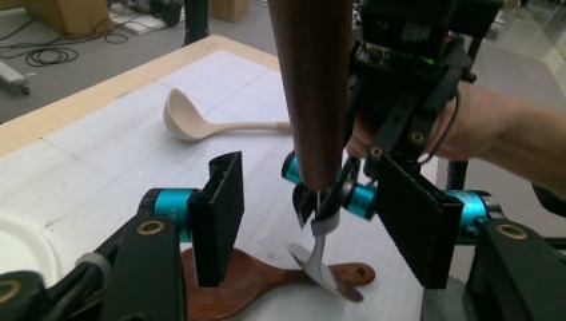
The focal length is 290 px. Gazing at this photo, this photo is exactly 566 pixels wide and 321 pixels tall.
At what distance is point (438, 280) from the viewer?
7.3 cm

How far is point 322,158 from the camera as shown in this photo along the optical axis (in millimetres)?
114

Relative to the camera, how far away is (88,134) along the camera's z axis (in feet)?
1.310

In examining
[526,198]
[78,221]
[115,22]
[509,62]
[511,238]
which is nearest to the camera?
[511,238]

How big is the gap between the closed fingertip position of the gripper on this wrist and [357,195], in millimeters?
39

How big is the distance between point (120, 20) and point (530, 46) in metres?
4.468

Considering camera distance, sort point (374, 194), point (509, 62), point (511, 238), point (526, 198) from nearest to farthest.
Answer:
point (511, 238) < point (374, 194) < point (526, 198) < point (509, 62)

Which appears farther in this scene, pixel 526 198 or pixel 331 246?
pixel 526 198

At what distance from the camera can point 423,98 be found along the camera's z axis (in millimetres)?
166

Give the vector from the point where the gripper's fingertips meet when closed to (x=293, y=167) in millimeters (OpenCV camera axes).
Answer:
(-4, -3, 42)

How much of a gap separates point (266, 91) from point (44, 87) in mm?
1491

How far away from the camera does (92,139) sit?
1.292ft

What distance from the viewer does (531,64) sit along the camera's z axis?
119.09 inches

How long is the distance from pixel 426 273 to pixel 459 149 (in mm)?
176

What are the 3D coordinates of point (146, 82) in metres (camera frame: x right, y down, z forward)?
(-0.255, -0.145, 0.536)

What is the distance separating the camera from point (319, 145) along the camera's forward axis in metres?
0.096

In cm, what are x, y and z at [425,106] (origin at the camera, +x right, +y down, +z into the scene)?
(7.7, -2.9, 15.6)

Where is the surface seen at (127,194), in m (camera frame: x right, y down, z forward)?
(-0.184, 0.040, 0.341)

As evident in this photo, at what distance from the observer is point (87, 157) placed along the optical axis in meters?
0.371

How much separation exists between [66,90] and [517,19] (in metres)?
5.951

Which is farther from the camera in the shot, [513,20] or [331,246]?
[513,20]

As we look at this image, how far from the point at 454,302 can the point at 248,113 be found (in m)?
0.409

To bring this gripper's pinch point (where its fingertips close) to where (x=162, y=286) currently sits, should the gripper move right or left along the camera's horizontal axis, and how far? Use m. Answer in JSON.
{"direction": "left", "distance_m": 0.031}

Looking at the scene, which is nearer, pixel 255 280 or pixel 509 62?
pixel 255 280

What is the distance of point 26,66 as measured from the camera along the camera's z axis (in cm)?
154.9

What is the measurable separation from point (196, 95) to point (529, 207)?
67.16 inches

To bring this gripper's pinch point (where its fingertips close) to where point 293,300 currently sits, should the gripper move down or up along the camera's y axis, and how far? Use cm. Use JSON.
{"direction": "down", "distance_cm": 13.1}
